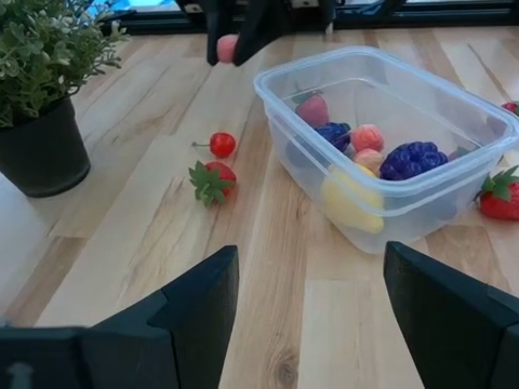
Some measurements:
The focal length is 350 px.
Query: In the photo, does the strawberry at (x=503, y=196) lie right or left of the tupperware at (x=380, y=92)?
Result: Right
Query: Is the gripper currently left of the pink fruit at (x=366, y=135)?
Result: Yep
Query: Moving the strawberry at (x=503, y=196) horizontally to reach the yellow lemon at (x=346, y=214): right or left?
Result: Left
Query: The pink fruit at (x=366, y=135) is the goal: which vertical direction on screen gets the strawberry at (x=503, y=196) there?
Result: Up
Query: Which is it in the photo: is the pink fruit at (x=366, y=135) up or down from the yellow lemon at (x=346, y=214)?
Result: Up
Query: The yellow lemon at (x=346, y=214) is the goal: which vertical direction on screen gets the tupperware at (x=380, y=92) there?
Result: Down
